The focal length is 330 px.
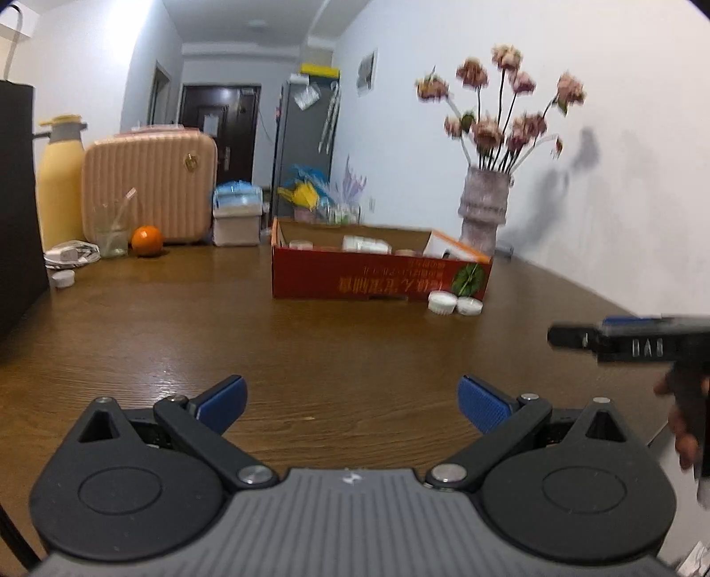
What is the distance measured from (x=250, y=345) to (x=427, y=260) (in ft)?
0.870

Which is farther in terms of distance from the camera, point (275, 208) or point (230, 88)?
point (230, 88)

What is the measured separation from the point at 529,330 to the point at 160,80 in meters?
4.377

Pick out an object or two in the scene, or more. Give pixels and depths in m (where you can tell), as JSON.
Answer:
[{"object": "glass", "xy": [111, 231]}, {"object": "pink suitcase", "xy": [149, 191], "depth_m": 0.550}, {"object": "yellow jug", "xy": [60, 182]}, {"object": "tissue box", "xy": [236, 220], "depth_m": 0.643}, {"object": "red cardboard box", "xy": [382, 278], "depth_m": 0.451}]

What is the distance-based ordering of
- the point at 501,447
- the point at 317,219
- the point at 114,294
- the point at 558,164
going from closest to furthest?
the point at 501,447
the point at 114,294
the point at 558,164
the point at 317,219

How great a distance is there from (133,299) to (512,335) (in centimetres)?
50.9

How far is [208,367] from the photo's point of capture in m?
0.273

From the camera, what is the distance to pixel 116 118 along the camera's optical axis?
1904mm

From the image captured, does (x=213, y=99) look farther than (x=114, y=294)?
Yes

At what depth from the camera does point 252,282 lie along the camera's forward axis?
0.476 m

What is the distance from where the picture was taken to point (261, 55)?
12.015 feet

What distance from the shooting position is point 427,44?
4.441 feet

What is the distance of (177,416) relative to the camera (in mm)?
80

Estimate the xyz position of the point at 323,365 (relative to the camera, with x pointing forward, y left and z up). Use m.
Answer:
(0.303, 0.029, -0.063)

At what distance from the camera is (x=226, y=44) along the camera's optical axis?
132.08 inches

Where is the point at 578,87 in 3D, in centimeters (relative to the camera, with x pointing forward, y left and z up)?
(52.5, -52.5, 48.9)

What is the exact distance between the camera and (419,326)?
1.326ft

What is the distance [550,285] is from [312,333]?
0.609 m
